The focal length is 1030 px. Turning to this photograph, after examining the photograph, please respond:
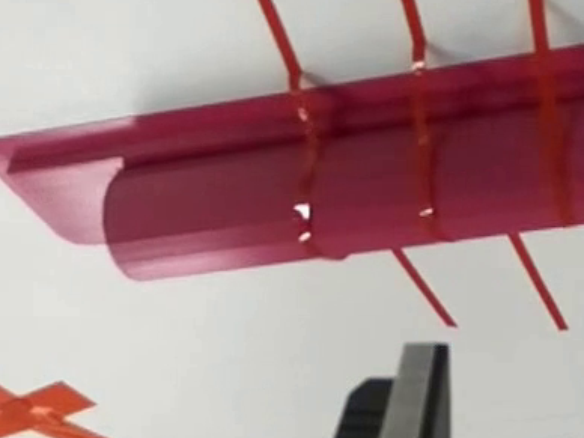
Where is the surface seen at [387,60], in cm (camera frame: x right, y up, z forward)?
(2.1, 3.4, 22.6)

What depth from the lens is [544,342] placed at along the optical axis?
31.1 cm

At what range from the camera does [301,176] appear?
0.24 metres

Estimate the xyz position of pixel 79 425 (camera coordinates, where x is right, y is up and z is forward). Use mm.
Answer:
(-75, -76, 403)

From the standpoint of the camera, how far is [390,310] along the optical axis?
31.0cm

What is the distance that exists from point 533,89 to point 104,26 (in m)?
0.09

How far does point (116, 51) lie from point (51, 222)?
68 mm

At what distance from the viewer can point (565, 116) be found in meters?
0.21

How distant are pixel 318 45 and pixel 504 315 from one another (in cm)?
11.5

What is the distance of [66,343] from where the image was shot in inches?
13.91

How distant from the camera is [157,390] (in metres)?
0.37

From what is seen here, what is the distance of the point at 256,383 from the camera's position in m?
0.36

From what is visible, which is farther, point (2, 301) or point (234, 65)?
point (2, 301)

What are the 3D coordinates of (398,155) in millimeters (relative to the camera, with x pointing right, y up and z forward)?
(23, 14, 226)

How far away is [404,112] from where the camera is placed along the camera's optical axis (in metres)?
0.23

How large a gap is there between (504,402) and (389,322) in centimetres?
6.2

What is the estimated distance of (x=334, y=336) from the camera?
0.33 meters

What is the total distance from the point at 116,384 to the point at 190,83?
0.16 metres

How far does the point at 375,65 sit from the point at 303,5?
0.02 m
